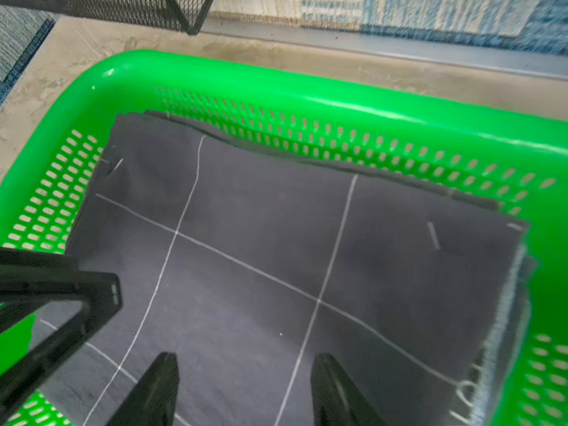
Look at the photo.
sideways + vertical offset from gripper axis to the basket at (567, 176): 14.0 cm right and 4.5 cm up
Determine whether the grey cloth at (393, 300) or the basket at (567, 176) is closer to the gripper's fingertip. the grey cloth
